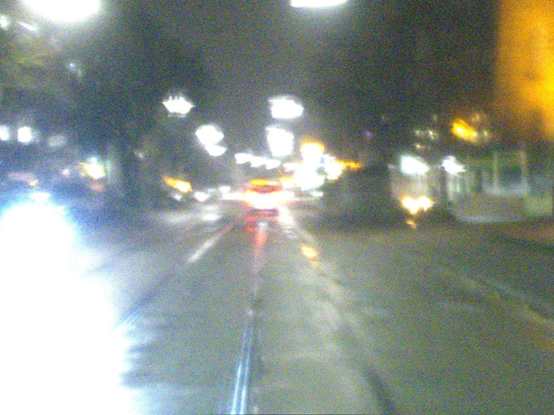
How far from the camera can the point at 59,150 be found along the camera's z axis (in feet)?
152

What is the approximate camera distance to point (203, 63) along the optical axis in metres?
71.7

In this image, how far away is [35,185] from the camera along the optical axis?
46.2 m

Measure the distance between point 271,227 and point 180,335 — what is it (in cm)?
6246

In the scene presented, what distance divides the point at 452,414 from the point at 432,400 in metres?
0.31

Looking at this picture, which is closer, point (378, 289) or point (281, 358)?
point (281, 358)

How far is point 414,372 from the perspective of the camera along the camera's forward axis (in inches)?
392

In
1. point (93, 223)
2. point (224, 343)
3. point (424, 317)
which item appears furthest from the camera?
point (93, 223)

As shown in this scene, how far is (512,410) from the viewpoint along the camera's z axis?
8269mm

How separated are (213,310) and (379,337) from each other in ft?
10.4

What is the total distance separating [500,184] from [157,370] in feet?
127

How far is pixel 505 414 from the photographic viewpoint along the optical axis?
26.8 feet

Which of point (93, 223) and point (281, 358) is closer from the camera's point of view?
point (281, 358)

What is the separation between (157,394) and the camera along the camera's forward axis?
8.81 m

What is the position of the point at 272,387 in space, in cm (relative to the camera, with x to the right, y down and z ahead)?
(-4, 140, 932)

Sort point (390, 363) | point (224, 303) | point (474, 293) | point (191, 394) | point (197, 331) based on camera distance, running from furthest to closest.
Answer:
point (474, 293) → point (224, 303) → point (197, 331) → point (390, 363) → point (191, 394)

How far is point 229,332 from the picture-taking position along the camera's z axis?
12213mm

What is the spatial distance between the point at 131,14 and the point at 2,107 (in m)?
26.5

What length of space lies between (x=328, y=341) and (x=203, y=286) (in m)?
6.86

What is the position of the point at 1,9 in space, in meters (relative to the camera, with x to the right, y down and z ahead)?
(-9.28, -6.63, 40.07)

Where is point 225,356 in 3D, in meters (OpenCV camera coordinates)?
(-0.47, 1.36, 10.90)

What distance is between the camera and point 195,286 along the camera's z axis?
59.6 ft

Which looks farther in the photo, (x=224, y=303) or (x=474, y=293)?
(x=474, y=293)
